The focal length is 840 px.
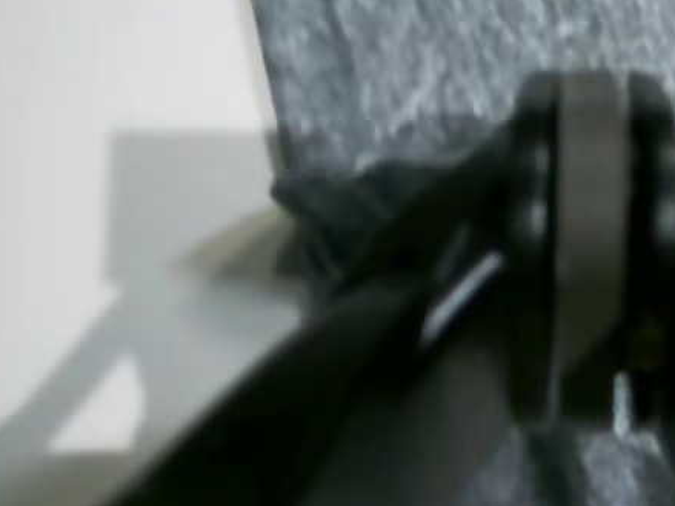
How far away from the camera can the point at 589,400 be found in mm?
100

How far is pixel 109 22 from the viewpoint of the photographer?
0.21 meters

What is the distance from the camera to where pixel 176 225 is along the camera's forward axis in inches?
7.62

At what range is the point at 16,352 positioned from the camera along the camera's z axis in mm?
195

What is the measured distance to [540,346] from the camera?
0.326 ft

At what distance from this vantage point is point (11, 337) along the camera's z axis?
197 mm

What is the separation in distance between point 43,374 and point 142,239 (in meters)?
0.03

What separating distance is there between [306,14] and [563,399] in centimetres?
12.4

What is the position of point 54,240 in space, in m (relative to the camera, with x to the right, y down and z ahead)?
(-0.056, -0.003, 0.199)

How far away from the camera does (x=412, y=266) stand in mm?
88

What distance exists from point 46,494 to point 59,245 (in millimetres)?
49

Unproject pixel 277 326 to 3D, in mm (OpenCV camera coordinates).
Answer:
(-11, 15, 184)

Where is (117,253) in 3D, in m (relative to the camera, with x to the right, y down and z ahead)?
(-0.043, -0.001, 0.195)

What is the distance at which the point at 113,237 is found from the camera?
19.6 cm

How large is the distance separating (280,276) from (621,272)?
102 mm

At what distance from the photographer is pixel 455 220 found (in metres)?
0.09
